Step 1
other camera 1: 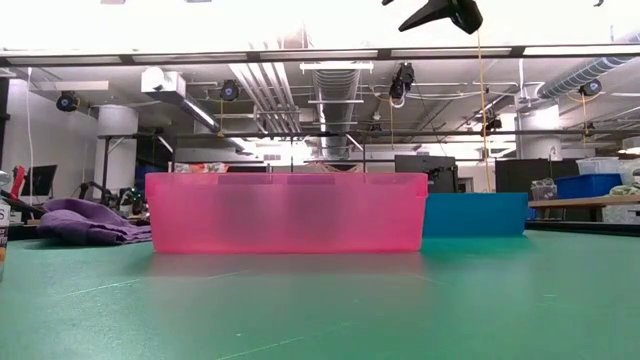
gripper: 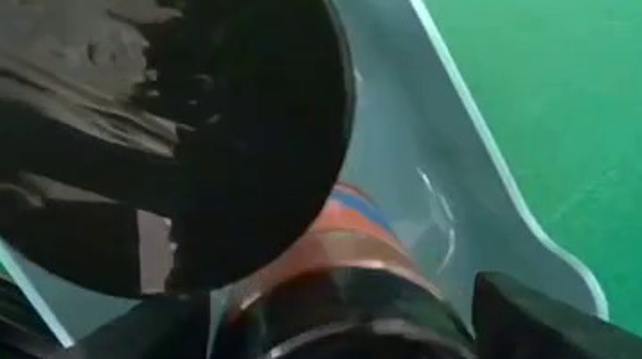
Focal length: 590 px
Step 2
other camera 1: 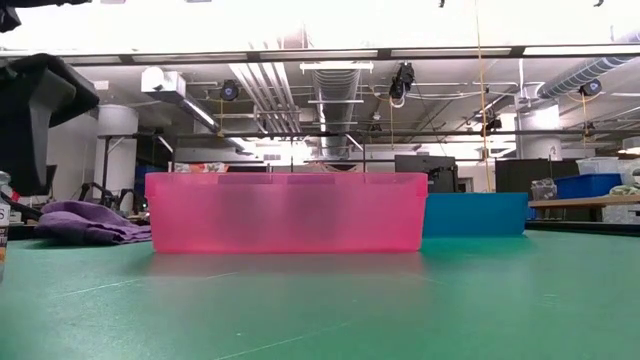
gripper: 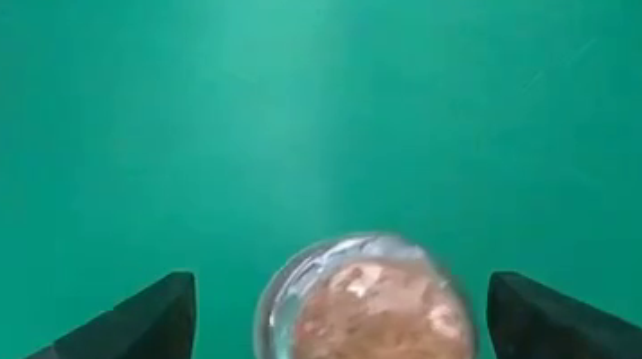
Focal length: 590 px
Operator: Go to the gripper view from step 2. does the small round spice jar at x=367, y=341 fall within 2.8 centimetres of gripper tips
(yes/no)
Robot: yes
